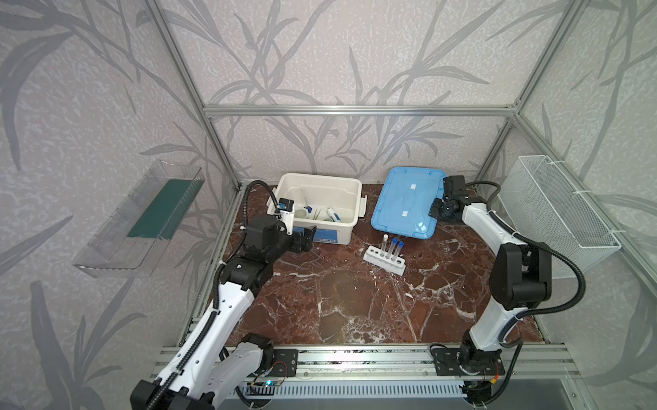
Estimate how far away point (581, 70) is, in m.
0.73
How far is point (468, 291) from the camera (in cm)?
90.7
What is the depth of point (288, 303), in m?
0.88
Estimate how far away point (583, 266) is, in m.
0.68
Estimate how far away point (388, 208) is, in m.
1.05
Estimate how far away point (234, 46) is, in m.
0.82
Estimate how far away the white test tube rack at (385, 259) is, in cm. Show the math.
True size ~ 16.5 cm
Opposite edges: (364, 250), (406, 268)
Apparent size = sqrt((406 - 364)**2 + (268 - 250)**2) = 46 px
Focal length ~ 250 px
Distance from the camera = focal length * true size / apparent size = 250 * 16.5 / 46 = 89.7 cm
